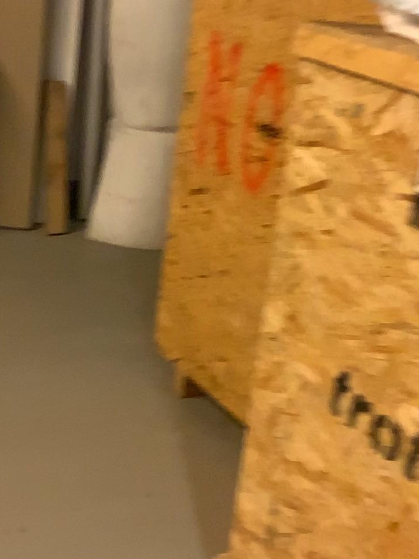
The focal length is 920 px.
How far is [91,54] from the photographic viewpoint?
4.59 metres

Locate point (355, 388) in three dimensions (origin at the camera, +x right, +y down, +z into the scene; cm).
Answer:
(26, 19, 166)

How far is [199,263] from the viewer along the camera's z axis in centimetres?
291

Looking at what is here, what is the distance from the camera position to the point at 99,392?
10.3ft

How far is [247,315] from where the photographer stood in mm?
2743

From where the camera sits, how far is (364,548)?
1.67 m

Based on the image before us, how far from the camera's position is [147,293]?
399 centimetres

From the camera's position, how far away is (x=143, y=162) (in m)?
4.36

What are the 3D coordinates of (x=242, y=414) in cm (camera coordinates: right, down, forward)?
(10, 41, 282)

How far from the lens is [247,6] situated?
8.48 ft

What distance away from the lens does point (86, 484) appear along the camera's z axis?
8.70ft

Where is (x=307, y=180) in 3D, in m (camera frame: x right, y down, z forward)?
(0.19, -0.19, 1.73)
